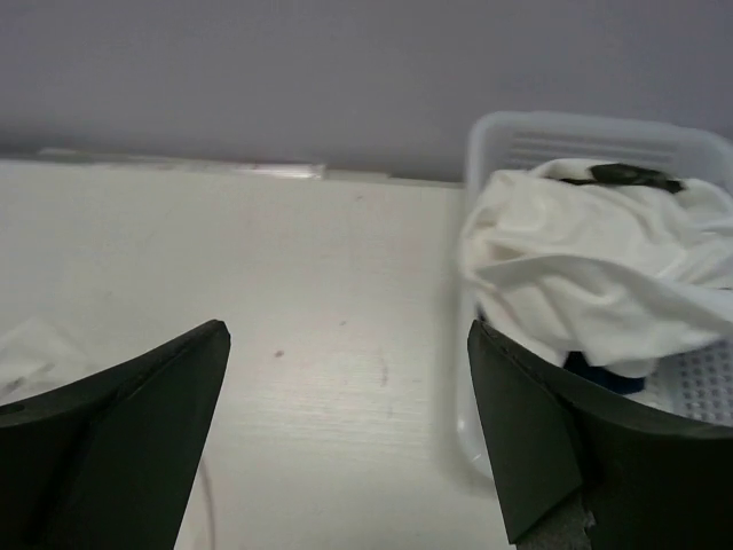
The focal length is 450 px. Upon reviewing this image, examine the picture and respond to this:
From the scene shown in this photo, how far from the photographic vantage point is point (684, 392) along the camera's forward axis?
413 millimetres

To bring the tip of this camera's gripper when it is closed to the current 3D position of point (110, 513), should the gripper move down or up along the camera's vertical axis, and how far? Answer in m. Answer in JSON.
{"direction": "down", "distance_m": 0.026}

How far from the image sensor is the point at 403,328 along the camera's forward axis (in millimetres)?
478

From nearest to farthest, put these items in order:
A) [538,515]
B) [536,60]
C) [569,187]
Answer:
[538,515]
[569,187]
[536,60]

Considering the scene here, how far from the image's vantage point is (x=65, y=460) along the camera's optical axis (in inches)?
2.72

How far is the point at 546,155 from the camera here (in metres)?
0.451

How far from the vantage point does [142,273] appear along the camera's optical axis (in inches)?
19.91

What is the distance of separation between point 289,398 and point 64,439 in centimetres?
39.6

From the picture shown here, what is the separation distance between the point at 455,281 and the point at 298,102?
9.94 inches

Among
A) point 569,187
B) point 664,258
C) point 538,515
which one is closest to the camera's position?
point 538,515

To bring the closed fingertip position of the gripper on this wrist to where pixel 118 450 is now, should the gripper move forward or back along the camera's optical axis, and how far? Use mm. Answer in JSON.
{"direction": "back", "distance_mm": 66}

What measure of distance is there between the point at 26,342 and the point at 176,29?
35.9cm

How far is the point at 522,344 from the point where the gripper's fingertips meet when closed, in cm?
26.0

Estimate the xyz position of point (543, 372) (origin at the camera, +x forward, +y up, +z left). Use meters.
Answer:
(0.097, -0.020, -0.038)

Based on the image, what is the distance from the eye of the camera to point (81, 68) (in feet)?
1.451

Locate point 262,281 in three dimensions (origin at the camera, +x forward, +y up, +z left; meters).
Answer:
(0.500, 0.001, 0.116)

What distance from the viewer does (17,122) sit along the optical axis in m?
0.530

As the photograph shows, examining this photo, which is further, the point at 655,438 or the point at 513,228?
the point at 513,228

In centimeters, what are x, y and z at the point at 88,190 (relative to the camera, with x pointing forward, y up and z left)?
(54.9, 11.3, 34.4)

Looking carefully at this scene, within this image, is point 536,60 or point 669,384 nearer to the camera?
point 536,60

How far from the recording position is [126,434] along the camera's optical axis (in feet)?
0.284

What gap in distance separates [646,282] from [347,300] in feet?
0.930

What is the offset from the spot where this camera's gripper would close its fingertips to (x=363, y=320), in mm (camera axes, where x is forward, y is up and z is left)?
(333, -25, -3)

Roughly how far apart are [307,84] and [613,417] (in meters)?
0.436

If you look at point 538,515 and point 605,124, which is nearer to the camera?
point 538,515

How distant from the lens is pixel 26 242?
52.4 centimetres

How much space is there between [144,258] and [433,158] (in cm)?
35.4
